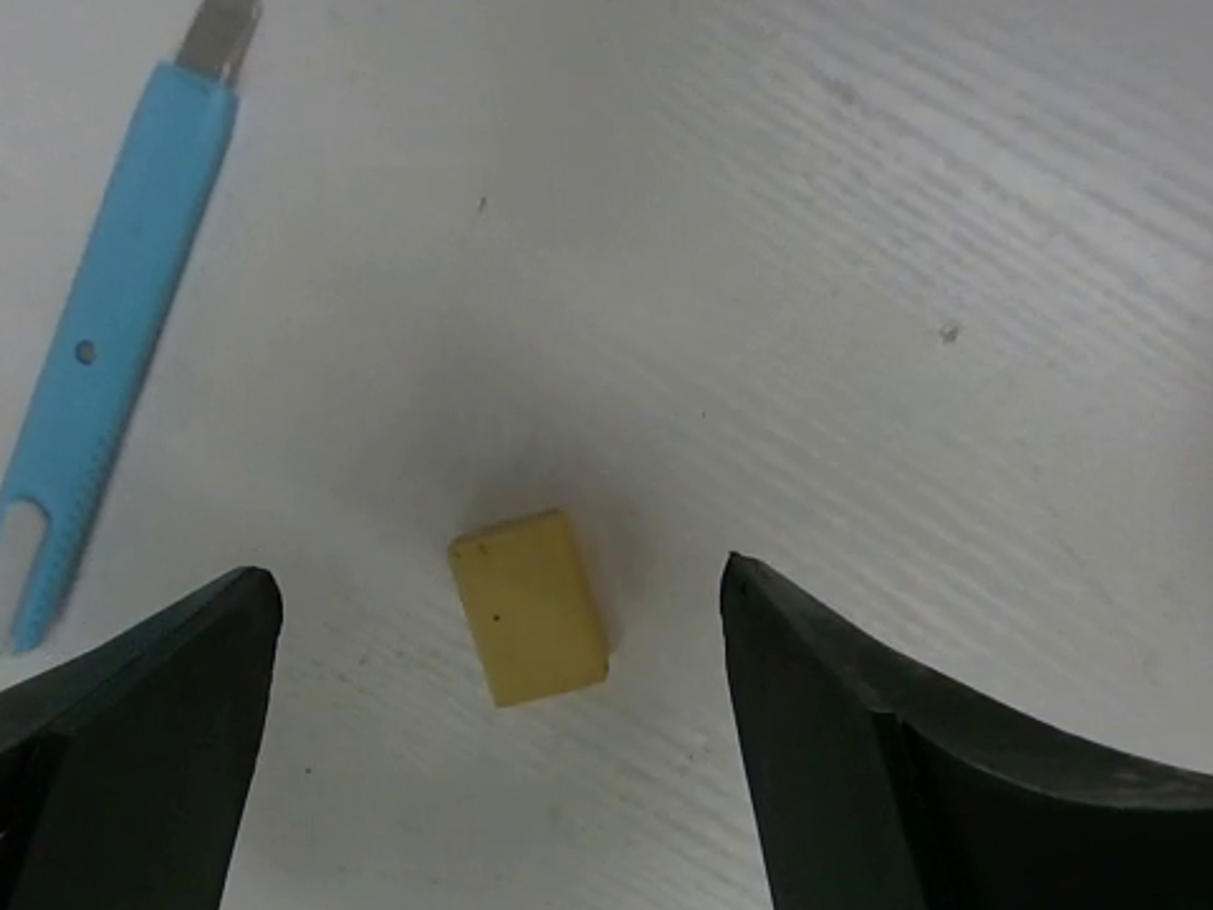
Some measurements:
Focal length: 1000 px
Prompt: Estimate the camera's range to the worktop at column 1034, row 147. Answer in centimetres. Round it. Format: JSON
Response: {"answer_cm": 17}

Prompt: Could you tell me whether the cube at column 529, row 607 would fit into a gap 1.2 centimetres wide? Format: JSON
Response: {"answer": false}

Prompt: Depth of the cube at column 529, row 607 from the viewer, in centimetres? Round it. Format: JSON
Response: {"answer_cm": 18}

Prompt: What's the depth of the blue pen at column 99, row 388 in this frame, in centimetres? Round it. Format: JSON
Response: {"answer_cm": 20}

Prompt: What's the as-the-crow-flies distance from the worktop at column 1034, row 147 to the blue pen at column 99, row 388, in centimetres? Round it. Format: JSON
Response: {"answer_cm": 18}

